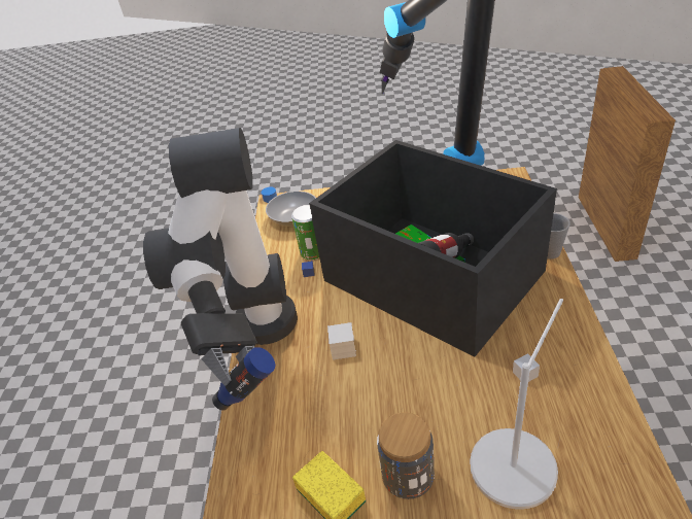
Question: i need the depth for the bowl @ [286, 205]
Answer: 5 feet.

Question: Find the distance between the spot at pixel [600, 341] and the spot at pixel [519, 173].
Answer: 2 feet.

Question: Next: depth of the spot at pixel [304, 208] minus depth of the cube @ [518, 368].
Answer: 1 foot.

